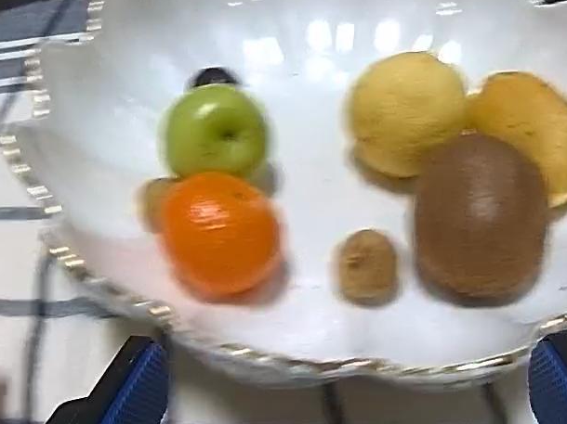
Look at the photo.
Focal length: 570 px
In terms of width, is the kiwi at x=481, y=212 smaller than 3 cm? (yes/no) no
In camera terms, the target is the kiwi at x=481, y=212: what left/right, up/down and forward/back move should the green apple at x=212, y=129 make to get there? (in cm) Round it. right by 10 cm, then down by 3 cm, then back by 3 cm
Relative to the green apple, is the white scalloped bowl at x=300, y=16 on the left or the right in the image? right
Going by the picture alone, is the white scalloped bowl at x=300, y=16 up or down from the green apple? One word. up
If the gripper picked up the kiwi, would it bring it closer to the camera or farther from the camera to place it at the white scalloped bowl at x=300, y=16? farther
